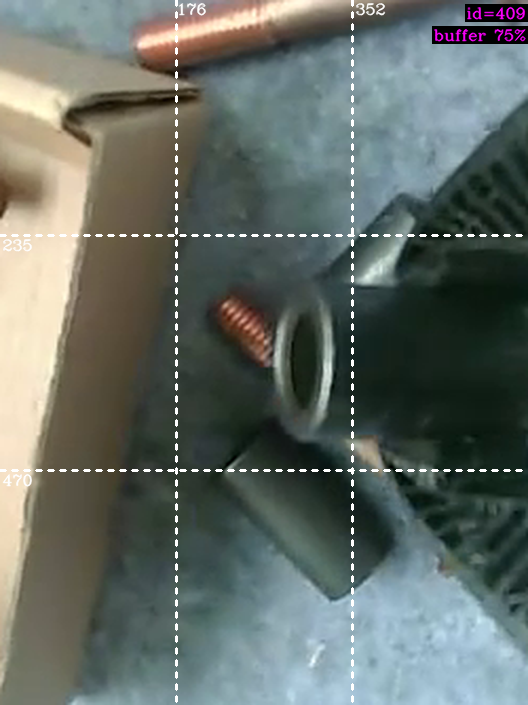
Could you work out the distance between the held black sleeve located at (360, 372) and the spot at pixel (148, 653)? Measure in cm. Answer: 14.4 centimetres
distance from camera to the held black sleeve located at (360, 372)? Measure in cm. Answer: 10.5 centimetres
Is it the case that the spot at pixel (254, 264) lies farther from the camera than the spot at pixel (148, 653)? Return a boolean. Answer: False
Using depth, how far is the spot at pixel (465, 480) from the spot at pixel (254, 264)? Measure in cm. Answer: 8.8 centimetres
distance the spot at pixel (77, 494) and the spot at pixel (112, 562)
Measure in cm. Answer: 4.5 centimetres
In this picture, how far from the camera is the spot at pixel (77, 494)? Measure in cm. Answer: 18.1 centimetres
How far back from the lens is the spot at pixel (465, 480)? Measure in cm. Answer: 11.1 centimetres
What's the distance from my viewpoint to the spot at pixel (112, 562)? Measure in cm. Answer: 22.1 centimetres
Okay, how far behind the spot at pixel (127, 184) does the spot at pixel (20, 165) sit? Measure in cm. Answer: 4.1 centimetres
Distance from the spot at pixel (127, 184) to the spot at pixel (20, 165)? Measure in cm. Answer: 5.1 centimetres
